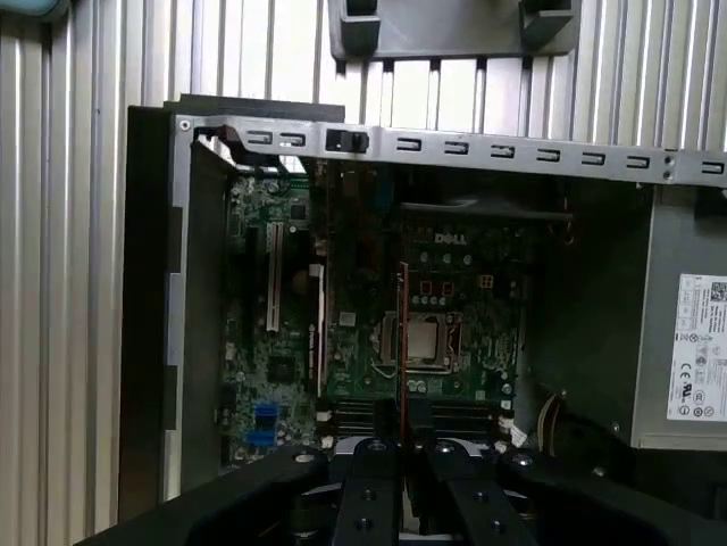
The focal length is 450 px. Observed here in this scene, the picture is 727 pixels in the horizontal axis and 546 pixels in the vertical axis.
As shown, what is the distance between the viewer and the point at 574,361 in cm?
30.4

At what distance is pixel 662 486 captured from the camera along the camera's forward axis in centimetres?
34.9

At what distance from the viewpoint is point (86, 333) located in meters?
0.373

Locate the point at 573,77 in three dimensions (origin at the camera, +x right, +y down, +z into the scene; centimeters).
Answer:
(17.9, -17.1, 38.1)

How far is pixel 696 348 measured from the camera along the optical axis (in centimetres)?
23.7

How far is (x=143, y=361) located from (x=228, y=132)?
11.6cm

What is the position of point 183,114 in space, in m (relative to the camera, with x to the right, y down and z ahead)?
(-0.085, -0.077, 0.211)

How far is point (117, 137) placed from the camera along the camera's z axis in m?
0.365

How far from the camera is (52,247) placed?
36.8cm

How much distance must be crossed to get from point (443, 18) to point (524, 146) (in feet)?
0.712

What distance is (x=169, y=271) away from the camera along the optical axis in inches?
8.40

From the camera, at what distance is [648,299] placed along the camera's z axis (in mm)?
234

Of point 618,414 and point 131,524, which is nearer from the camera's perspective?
point 131,524

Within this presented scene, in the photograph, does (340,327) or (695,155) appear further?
(340,327)

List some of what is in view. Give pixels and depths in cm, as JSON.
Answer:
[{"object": "processor", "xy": [420, 339], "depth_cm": 37.1}]

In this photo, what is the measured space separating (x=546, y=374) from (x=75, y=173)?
1.349 ft

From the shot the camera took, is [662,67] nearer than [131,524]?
No

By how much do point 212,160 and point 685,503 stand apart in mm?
430
